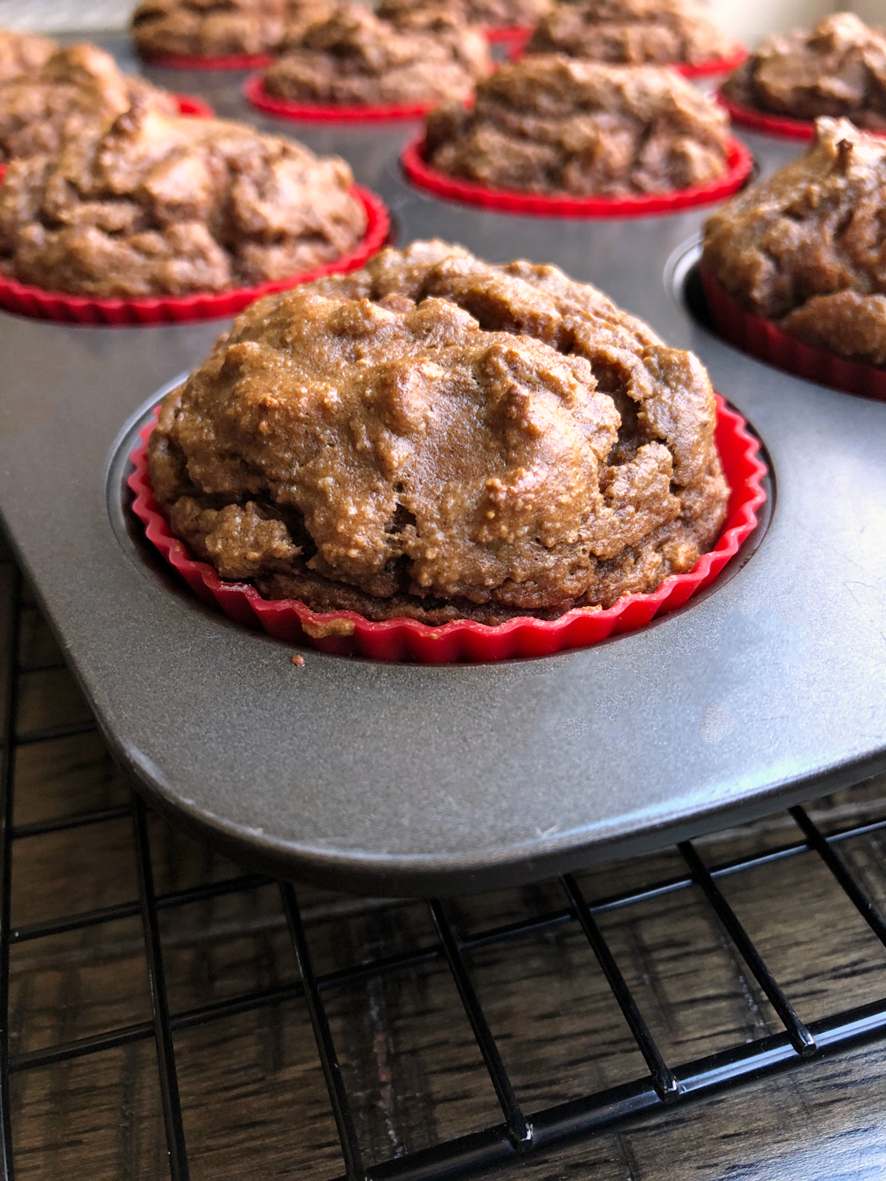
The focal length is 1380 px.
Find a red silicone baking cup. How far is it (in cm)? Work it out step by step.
Location: (464, 631)
Edges: (205, 598), (734, 555)
Apparent span = √((734 - 205)² + (598 - 555)²) = 531 px
True span ≈ 5.8 cm
Depth = focal length × true span / apparent span = 1380 × 5.8 / 531 = 15.1 cm
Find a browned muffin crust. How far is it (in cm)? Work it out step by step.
Location: (442, 444)
Edges: (154, 439), (716, 454)
Apparent span = √((716 - 154)² + (454 - 439)²) = 562 px
True span ≈ 6.3 cm
Depth = focal length × true span / apparent span = 1380 × 6.3 / 562 = 15.5 cm
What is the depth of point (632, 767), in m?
0.135
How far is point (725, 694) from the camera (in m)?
0.142
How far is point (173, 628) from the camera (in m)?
0.150
